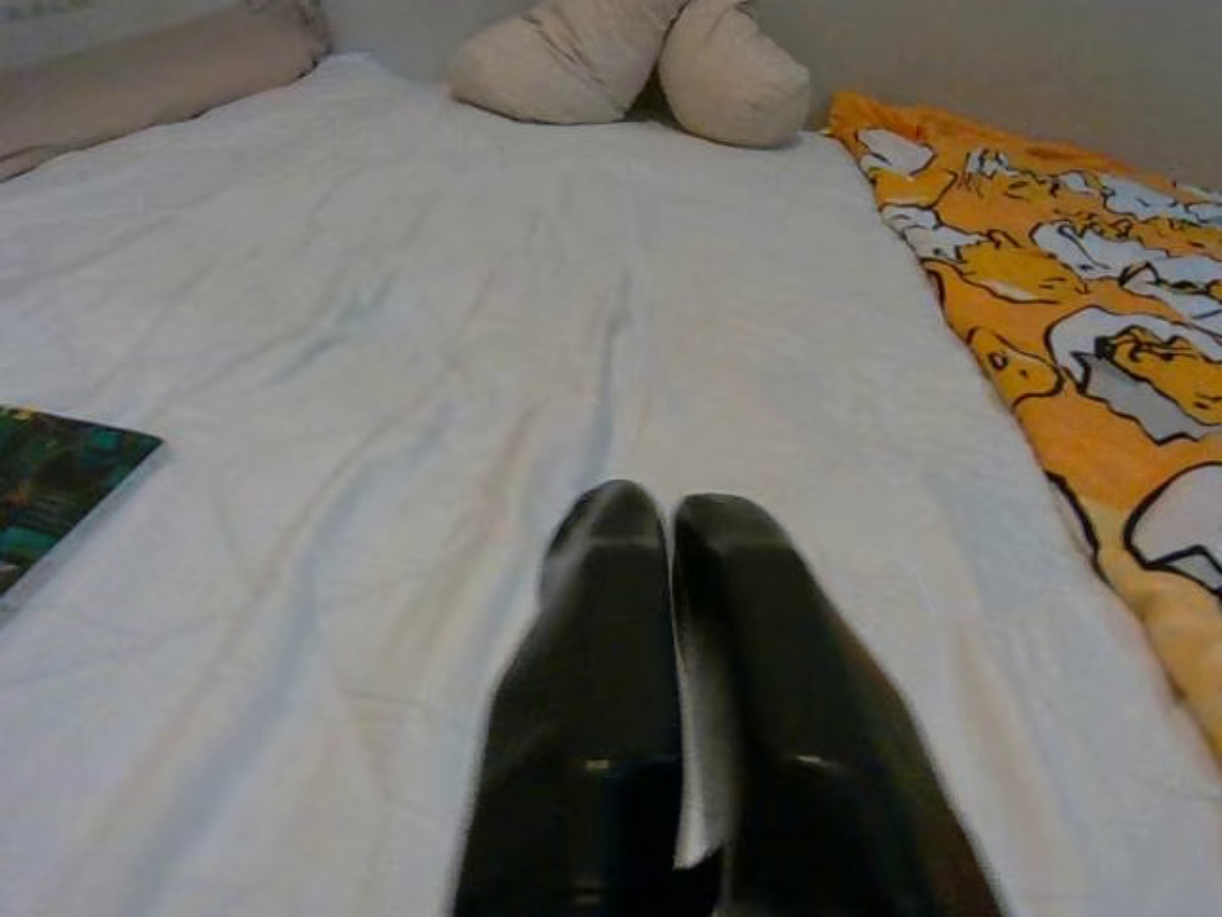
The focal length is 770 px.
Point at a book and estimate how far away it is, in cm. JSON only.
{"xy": [62, 463], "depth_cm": 34.8}
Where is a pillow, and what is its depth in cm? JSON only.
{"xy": [736, 90], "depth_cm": 95.8}
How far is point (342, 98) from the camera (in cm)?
94.3
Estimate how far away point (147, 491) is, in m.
0.348
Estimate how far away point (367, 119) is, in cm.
88.1
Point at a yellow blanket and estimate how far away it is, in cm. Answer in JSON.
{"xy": [1075, 266], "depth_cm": 75.2}
